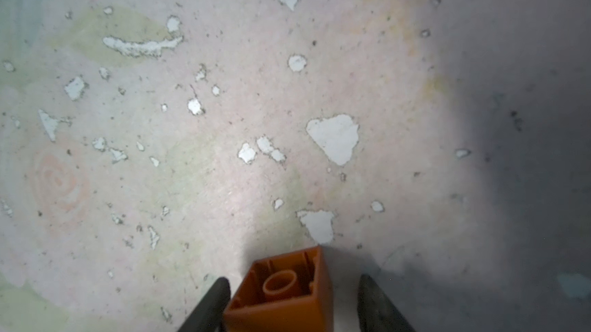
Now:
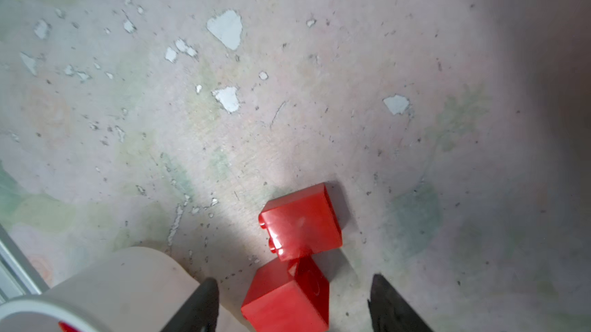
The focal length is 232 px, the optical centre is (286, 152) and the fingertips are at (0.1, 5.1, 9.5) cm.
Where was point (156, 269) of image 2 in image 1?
out of view
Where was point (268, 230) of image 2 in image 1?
out of view
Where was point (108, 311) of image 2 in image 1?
out of view
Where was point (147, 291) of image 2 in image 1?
out of view
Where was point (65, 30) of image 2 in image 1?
[107, 94]
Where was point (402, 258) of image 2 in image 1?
out of view
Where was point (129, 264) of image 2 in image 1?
out of view
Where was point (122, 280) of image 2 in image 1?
out of view
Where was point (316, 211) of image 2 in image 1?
out of view
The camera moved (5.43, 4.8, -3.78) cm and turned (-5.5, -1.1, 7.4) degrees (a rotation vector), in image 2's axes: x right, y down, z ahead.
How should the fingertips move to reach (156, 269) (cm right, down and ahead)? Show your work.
In image 1: out of view, so can't triangulate
Depth by eye: about 14.8 cm
Right of the camera: about -8.3 cm
Down from the camera: about 7.0 cm
From the fingertips = (right, down, depth) - fingertips = (-8.3, 7.0, 14.8) - (0.1, 5.1, 9.5) = (-8.4, 1.9, 5.3) cm
Between the fingers? no
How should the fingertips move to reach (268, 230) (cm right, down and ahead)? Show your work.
In image 1: out of view, so can't triangulate
Depth by eye: about 13.3 cm
Right of the camera: about -1.0 cm
Down from the camera: about 4.2 cm
From the fingertips = (right, down, depth) - fingertips = (-1.0, 4.2, 13.3) - (0.1, 5.1, 9.5) = (-1.1, -0.9, 3.8) cm
Between the fingers? no
